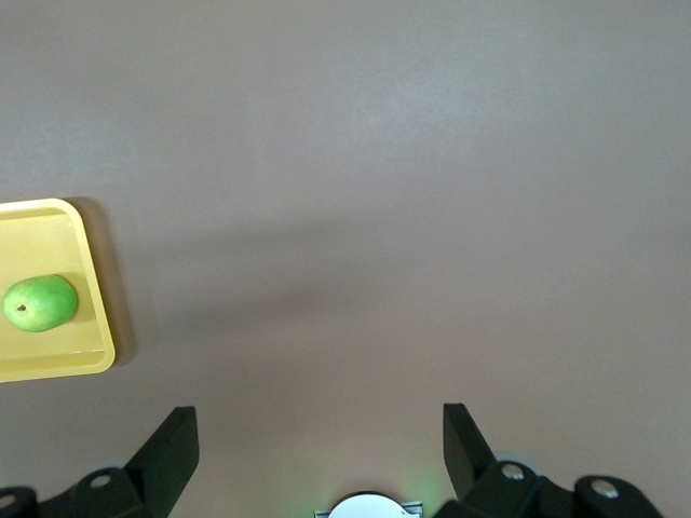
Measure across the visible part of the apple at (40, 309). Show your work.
Physical span ~ 7.5 cm
Edge pixels: (34, 278), (45, 331)
Apparent span = sqrt((45 - 34)**2 + (331 - 278)**2) = 54 px
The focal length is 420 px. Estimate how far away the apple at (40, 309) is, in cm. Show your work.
Depth = focal length * physical span / apparent span = 420 * 7.5 / 54 = 58.3 cm
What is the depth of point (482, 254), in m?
0.601
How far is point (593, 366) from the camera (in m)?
0.640
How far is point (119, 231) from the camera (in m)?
0.603
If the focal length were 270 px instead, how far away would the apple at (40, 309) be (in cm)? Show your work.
Depth = focal length * physical span / apparent span = 270 * 7.5 / 54 = 37.5 cm
